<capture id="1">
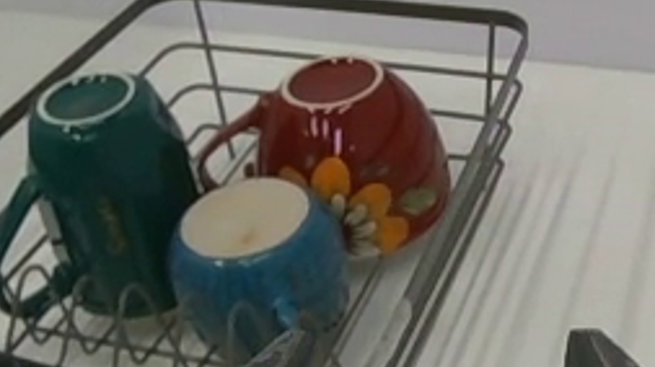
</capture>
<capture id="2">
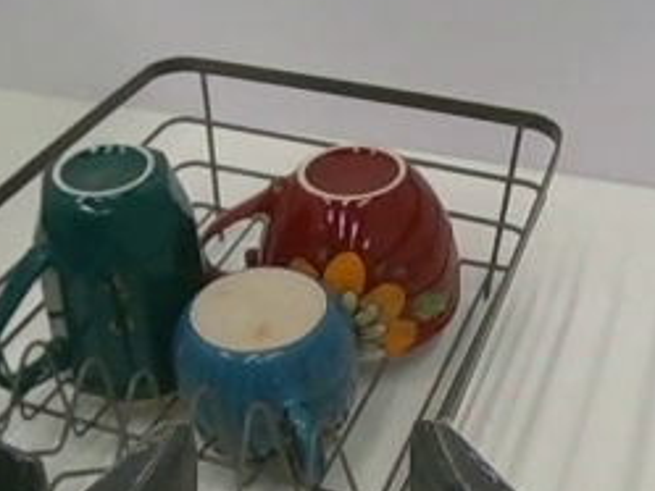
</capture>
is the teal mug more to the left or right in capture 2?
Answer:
left
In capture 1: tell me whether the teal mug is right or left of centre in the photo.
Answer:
left
